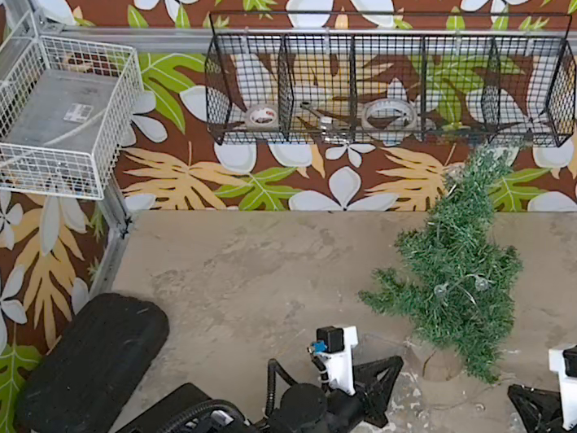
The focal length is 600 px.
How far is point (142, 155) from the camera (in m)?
1.152
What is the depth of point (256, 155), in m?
1.165
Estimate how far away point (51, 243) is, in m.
1.031
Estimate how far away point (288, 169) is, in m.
1.192
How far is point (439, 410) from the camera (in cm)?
95.9
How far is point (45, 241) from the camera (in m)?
1.007
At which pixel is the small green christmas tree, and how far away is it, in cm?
(453, 288), 78.4 cm
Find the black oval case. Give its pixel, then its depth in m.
(82, 385), 0.911 m
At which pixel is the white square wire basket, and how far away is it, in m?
(54, 114), 0.875 m
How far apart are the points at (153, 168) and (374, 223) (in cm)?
45.3
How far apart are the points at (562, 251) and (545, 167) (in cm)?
17.1
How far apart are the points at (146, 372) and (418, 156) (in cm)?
62.8
